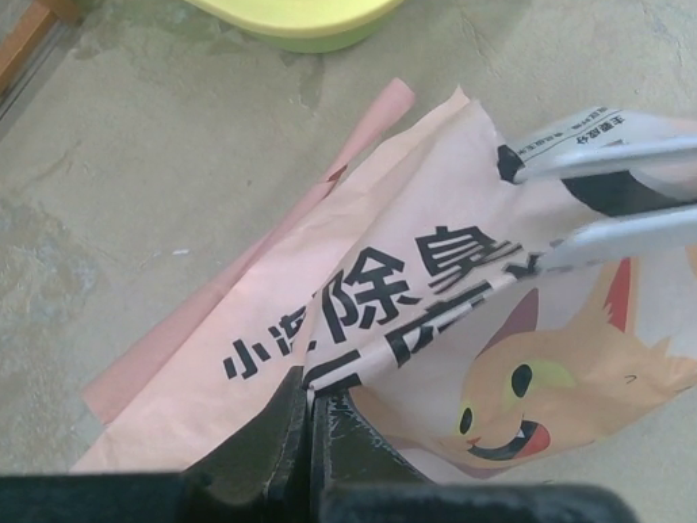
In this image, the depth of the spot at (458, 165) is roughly 15 centimetres.
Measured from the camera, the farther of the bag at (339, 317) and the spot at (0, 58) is the spot at (0, 58).
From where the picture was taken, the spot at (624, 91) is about 28 centimetres away.
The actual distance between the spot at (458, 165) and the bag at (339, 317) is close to 6 centimetres.
